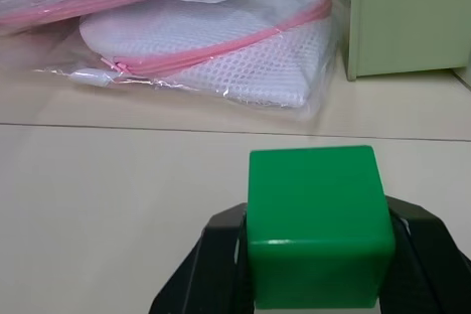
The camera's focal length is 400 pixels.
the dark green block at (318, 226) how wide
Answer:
About 2.7 centimetres, judging by the image.
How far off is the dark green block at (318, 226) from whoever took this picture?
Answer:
It's 7.5 centimetres away.
